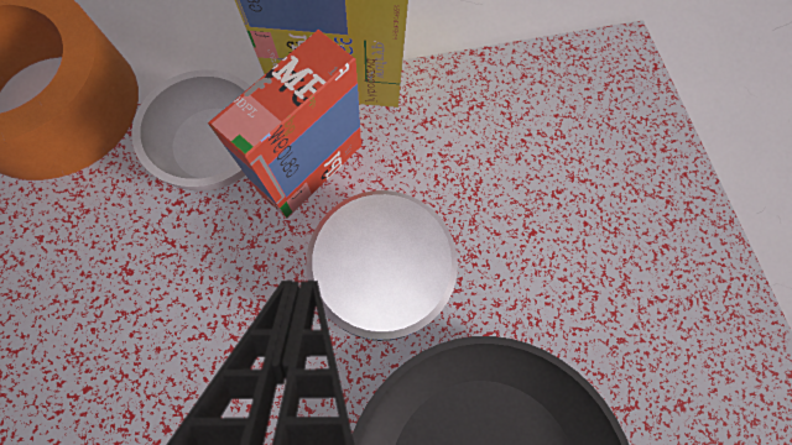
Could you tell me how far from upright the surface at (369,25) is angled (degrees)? 0 deg
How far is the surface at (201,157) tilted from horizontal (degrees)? 0 deg
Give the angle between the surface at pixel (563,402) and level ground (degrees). 30 deg
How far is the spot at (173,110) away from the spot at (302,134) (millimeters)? 126 mm
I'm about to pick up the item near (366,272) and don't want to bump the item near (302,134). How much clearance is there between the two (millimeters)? 25 mm
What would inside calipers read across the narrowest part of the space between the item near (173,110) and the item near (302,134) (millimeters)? 8 mm
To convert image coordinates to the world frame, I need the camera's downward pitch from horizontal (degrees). 73 deg
